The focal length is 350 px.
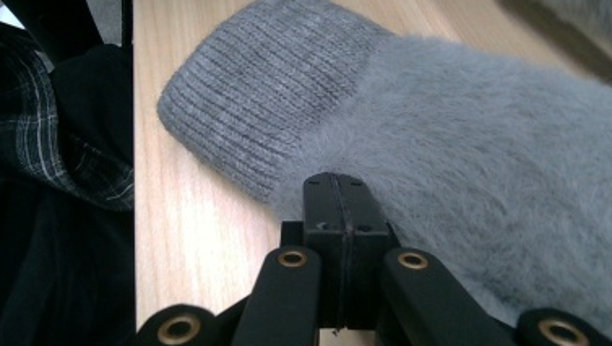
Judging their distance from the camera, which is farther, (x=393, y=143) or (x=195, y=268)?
(x=195, y=268)

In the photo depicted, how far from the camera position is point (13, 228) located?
195 millimetres

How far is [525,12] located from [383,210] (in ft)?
0.439

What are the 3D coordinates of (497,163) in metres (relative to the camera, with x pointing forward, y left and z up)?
(0.094, -0.050, 0.003)

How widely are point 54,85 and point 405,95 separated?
25.1 cm

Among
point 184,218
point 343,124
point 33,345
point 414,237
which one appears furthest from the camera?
point 33,345

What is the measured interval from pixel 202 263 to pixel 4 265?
0.462 feet

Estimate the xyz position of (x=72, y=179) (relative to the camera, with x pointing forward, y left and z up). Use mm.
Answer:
(214, 145, -4)

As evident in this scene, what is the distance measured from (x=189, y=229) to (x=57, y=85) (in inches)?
7.56

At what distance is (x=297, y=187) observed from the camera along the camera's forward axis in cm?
10.7

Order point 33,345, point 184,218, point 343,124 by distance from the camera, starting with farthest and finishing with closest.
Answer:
point 33,345
point 184,218
point 343,124

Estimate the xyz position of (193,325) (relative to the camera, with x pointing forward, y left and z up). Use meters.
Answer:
(0.055, 0.018, -0.024)

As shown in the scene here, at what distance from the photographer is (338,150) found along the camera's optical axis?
0.108m

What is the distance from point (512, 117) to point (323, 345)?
0.268 feet

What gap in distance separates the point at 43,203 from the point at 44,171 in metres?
0.020

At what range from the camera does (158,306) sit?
12.2 cm

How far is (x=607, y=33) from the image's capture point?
0.152 metres

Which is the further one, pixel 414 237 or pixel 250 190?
pixel 250 190

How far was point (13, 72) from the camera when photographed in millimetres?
243

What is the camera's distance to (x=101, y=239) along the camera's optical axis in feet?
0.732

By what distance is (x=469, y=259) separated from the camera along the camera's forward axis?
9.0 centimetres

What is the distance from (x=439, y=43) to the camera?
0.122 meters
